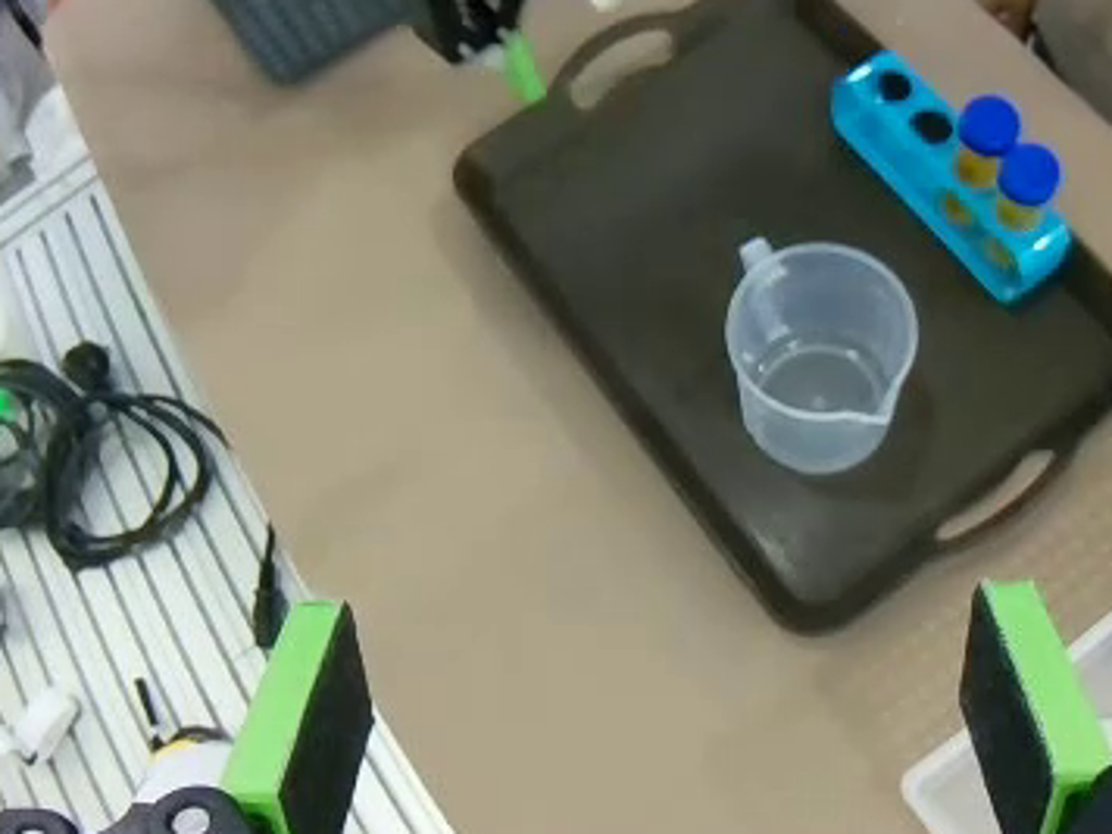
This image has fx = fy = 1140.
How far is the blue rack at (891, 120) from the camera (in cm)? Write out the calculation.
Real size: about 17.5 cm
Edge pixels: (846, 74), (1047, 275)
Size in the image = sqrt((1047 - 846)^2 + (275 - 74)^2) = 284 px
Depth = focal length * real size / size in the image = 1140 * 17.5 / 284 = 70.2 cm
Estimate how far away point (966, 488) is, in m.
0.628
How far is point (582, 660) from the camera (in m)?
0.617
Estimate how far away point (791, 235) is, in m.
0.713
